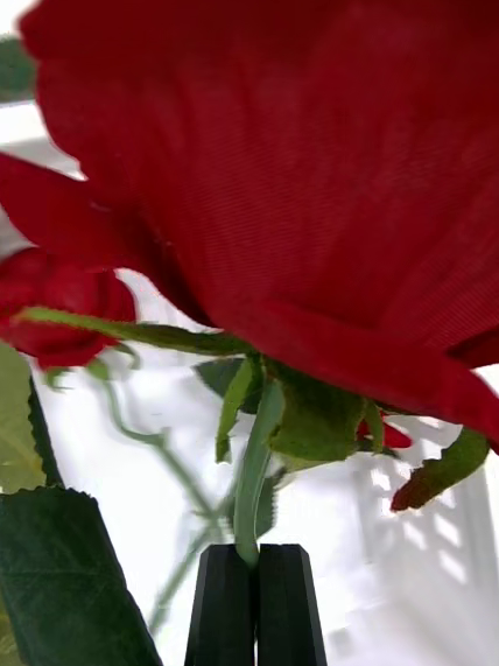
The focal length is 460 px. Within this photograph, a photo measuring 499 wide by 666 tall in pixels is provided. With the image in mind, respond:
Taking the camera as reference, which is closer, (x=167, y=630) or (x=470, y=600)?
(x=470, y=600)

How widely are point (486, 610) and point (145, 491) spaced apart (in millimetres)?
215

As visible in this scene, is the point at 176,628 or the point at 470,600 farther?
the point at 176,628

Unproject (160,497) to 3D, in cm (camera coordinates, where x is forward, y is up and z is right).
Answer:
(30.8, -11.1, -6.0)

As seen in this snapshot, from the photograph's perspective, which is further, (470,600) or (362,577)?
(362,577)

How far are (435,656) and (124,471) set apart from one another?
0.770ft

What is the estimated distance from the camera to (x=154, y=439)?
30.4cm

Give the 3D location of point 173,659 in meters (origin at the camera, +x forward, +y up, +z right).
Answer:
(0.317, -0.228, -0.053)

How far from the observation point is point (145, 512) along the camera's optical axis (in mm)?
308

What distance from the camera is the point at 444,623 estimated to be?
29.8 cm

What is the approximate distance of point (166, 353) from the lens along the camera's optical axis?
29.7cm

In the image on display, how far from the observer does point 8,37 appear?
27.6 centimetres

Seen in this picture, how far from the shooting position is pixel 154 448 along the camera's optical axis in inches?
11.99

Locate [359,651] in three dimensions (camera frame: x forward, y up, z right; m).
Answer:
(0.310, -0.216, 0.075)

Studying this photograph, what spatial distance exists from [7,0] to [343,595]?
18.09 inches

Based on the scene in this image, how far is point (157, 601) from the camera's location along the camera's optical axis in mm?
313

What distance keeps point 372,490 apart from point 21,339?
0.833ft

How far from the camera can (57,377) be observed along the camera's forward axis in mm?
285

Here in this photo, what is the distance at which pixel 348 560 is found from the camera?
0.334 m

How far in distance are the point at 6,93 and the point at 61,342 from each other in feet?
0.549

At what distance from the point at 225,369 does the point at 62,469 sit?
0.415ft
